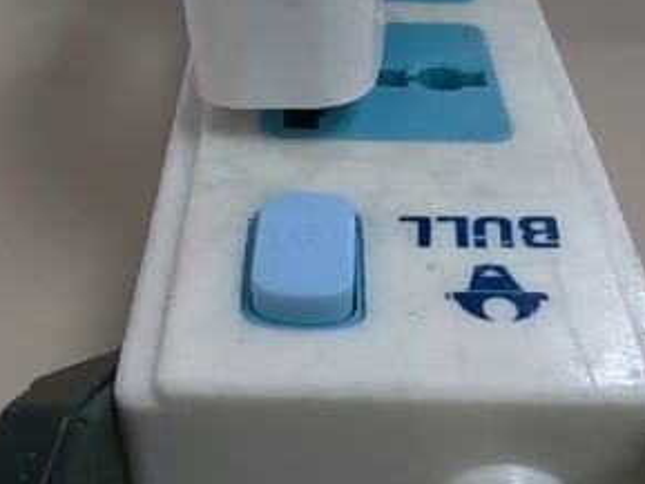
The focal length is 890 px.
camera distance difference the point at (391, 70) vs the point at (228, 18):
3 centimetres
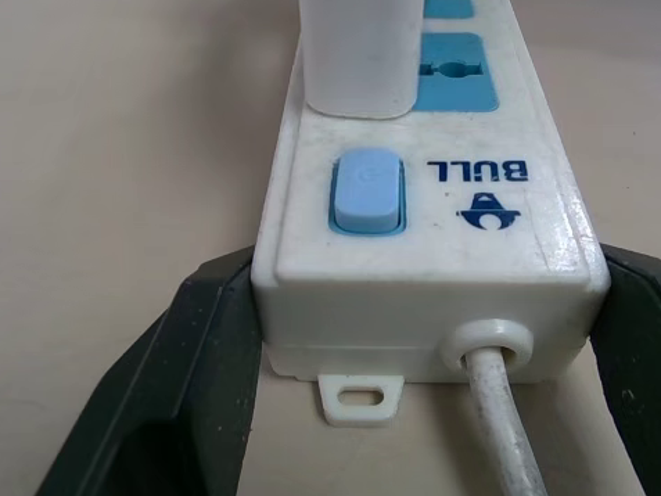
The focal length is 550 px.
camera distance difference the point at (179, 133) vs the point at (194, 348):
9 centimetres
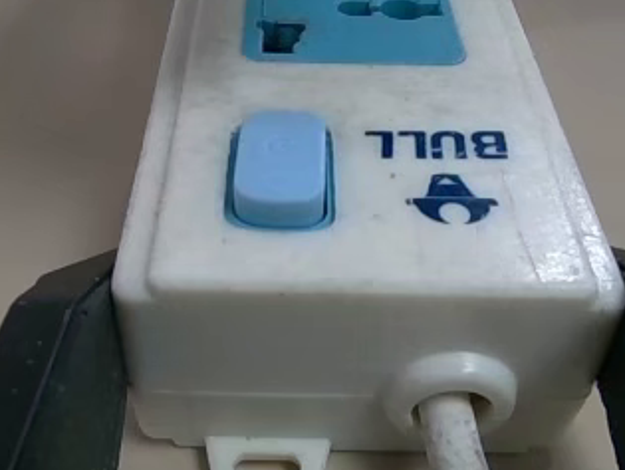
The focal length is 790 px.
camera distance difference the blue socket at (354, 10) vs the point at (76, 334):
5 centimetres
